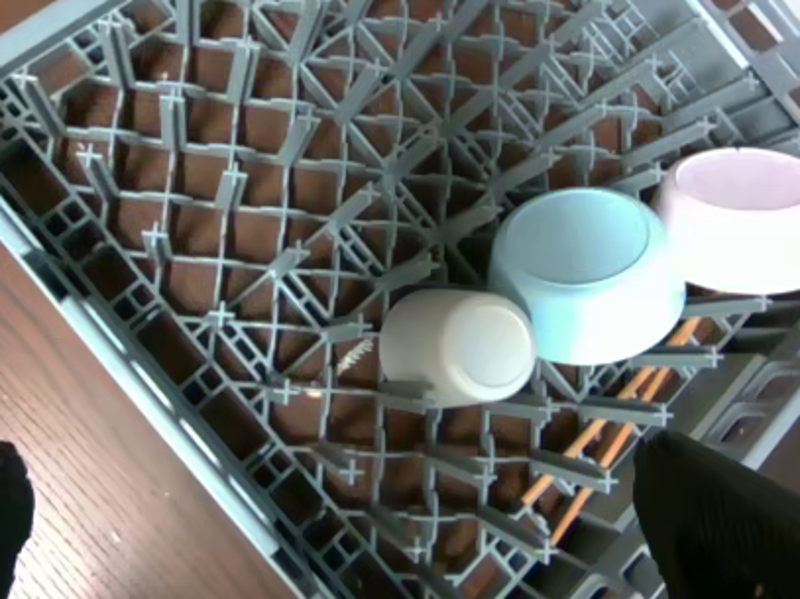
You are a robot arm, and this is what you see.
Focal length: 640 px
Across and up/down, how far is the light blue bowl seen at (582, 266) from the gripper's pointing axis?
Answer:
Right: 0.150m; down: 0.100m
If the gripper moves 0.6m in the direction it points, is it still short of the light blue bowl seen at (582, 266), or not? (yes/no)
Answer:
No
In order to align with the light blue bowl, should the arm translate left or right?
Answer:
Right
